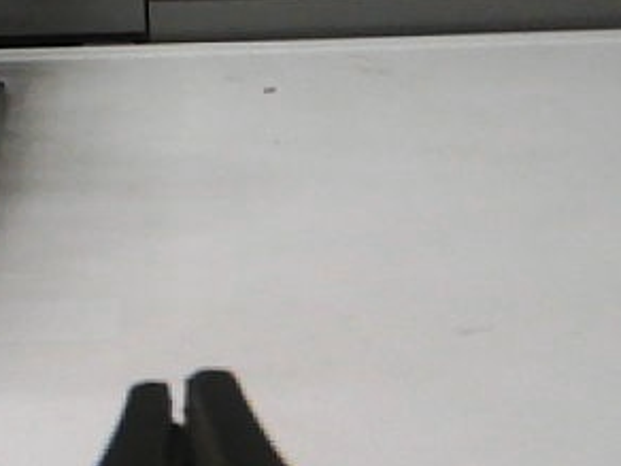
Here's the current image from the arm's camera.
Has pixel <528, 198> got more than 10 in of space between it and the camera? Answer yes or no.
yes

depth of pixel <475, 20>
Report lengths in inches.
29.3 in from the camera.

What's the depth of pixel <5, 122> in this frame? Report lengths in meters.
0.611 m from the camera.

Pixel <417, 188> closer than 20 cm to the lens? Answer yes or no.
no

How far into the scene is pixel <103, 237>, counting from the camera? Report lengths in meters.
Around 0.503 m.

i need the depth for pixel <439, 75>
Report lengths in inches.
Roughly 26.9 in.

